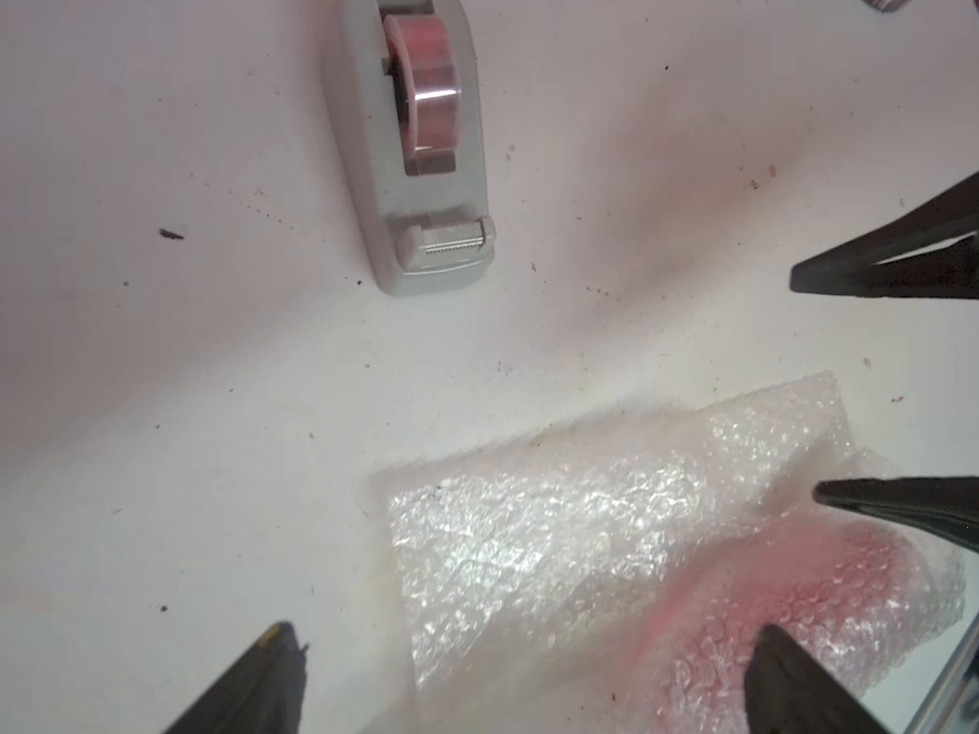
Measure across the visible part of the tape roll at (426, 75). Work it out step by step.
Real size ≈ 2.3 cm
Edge pixels: (397, 89), (458, 79)
Size in the image = √((458 - 397)² + (89 - 79)²) = 62 px
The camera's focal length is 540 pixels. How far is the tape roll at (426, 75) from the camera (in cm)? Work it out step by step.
Depth = focal length · real size / size in the image = 540 · 2.3 / 62 = 20.0 cm
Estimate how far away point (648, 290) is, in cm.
29.5
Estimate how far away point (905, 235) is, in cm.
18.0
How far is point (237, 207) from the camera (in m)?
0.223
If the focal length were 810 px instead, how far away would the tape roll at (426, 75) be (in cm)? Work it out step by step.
Depth = focal length · real size / size in the image = 810 · 2.3 / 62 = 30.0 cm
